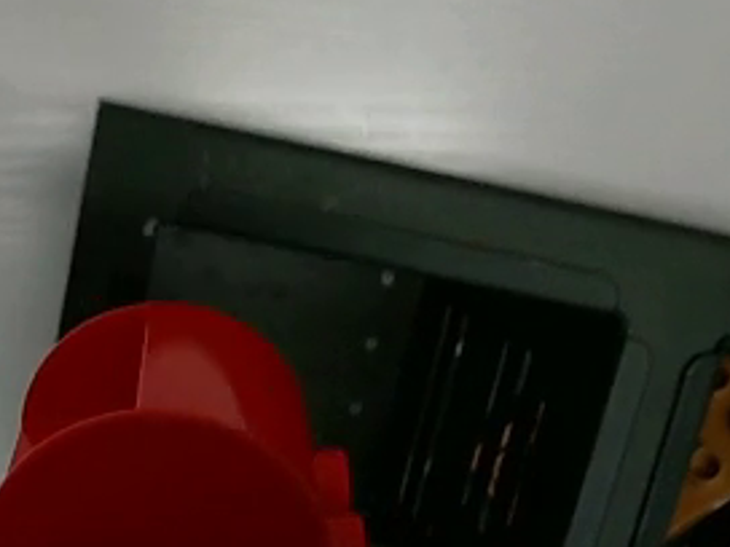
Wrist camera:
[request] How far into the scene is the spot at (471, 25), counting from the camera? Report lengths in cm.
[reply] 29.6 cm.
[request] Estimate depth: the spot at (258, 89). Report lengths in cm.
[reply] 28.5 cm.
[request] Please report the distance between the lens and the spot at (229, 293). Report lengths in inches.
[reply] 11.2 in.
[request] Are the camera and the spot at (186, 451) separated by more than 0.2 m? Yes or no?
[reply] No.
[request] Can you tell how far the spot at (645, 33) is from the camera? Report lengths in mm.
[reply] 308 mm.
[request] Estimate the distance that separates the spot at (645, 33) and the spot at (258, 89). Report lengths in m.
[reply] 0.106 m.
